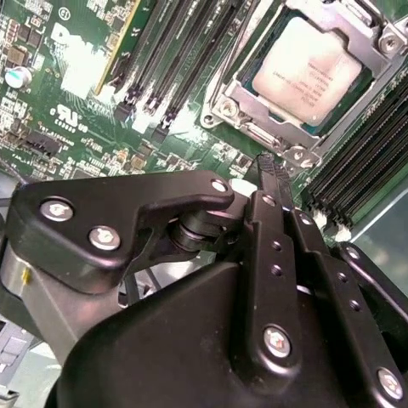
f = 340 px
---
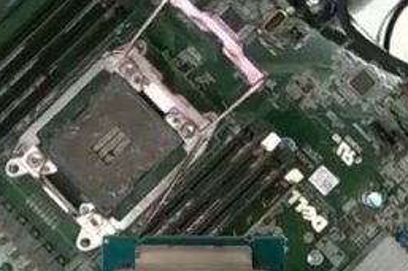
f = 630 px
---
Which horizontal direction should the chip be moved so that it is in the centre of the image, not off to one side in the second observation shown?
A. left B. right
B
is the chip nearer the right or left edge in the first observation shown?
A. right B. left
A
